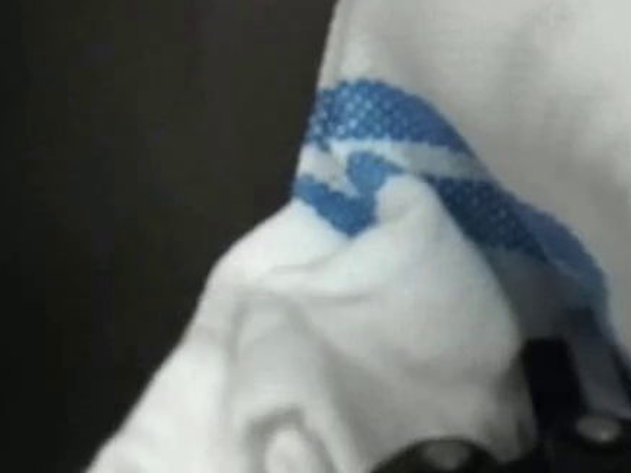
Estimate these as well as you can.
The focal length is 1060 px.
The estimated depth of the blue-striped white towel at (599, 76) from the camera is 13.6 cm.
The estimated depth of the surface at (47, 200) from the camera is 16.8 cm.
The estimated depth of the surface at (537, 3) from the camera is 14.1 cm.
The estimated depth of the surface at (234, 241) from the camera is 18.2 cm.
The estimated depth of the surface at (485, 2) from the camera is 14.7 cm.
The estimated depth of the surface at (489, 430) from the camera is 15.9 cm.
